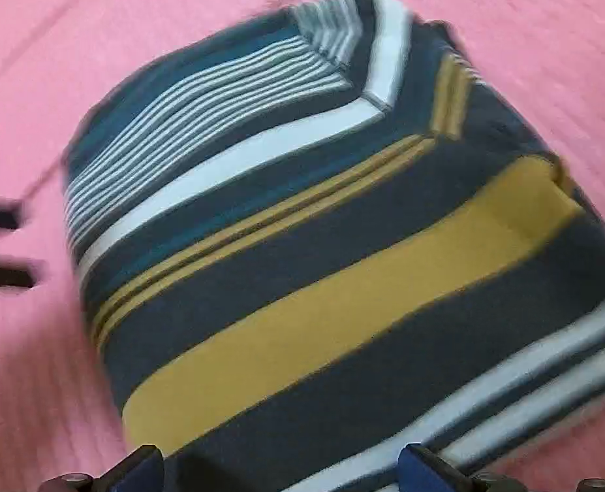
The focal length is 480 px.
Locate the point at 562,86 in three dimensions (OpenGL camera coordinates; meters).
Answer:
(0.154, 0.101, -0.250)

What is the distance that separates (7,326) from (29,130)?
0.738ft

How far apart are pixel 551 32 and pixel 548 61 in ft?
0.110

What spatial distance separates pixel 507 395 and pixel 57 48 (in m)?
0.595

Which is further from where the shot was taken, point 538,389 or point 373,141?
point 373,141

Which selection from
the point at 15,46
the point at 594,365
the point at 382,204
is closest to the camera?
the point at 594,365

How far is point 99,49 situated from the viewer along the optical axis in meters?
0.456

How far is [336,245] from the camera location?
8.74 inches

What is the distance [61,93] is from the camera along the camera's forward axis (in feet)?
1.446

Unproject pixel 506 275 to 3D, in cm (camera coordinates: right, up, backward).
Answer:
(8.6, -1.0, -19.3)

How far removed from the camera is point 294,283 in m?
0.218

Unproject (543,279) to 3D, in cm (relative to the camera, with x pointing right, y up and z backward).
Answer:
(10.2, -1.1, -18.8)

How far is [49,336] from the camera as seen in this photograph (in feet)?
0.939

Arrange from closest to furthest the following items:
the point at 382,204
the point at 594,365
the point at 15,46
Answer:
the point at 594,365, the point at 382,204, the point at 15,46

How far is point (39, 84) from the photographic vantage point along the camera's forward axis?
0.479 meters

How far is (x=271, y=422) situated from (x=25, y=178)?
13.36 inches

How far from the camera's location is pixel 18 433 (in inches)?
10.19

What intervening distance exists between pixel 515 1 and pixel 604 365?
26.2cm

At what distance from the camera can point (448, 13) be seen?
30.8 centimetres

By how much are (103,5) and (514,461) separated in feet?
2.051

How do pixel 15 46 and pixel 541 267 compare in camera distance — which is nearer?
pixel 541 267

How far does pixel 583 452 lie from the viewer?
0.524 ft

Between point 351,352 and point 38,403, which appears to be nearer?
point 351,352
